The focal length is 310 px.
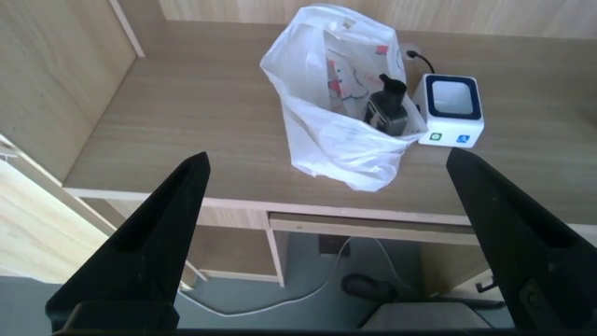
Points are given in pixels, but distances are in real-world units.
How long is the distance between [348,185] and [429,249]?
732mm

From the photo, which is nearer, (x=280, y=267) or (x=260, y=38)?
(x=260, y=38)

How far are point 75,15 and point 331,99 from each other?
442 millimetres

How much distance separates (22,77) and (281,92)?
0.351m

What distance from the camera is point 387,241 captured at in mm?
1180

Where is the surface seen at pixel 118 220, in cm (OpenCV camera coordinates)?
(-36.2, 8.9, 63.4)

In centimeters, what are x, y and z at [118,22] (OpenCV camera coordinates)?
(-34.4, -29.6, 59.8)

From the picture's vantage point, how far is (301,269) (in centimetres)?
112.2

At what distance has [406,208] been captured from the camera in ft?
1.551

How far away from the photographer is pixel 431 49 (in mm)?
690

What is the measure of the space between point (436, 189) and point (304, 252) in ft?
2.421

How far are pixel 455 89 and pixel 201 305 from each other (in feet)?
3.227

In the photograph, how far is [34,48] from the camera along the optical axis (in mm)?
433

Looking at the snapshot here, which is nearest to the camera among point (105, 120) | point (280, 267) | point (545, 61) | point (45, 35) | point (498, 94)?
point (45, 35)

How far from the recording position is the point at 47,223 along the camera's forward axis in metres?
0.598

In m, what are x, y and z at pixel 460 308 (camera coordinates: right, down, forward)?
(0.501, 0.403, 0.957)

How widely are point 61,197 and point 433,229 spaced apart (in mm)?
621

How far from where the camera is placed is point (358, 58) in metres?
0.623

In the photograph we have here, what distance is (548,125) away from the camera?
0.571 metres

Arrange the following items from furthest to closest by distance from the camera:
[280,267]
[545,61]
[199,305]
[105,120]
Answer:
[199,305]
[280,267]
[545,61]
[105,120]

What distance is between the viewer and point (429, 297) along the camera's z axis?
3.442 ft

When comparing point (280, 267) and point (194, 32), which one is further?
point (280, 267)

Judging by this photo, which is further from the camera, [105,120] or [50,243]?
[50,243]
